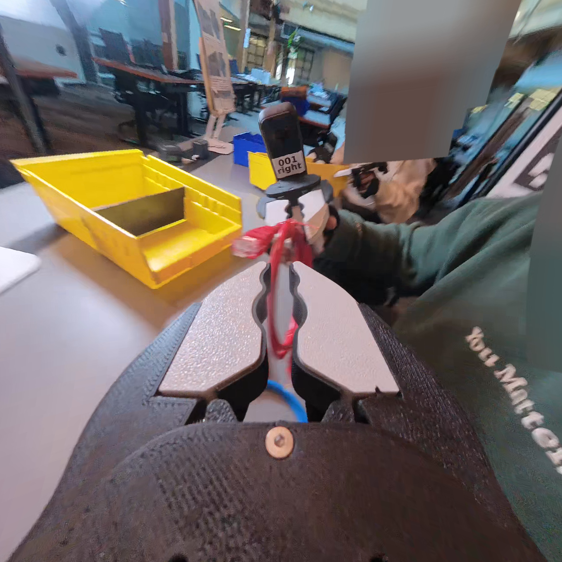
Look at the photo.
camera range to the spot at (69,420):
229 millimetres.
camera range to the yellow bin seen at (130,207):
409 millimetres.
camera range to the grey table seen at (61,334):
289 millimetres.
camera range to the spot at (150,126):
3387 millimetres.
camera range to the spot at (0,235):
387 millimetres.
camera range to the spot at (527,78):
4453 millimetres.
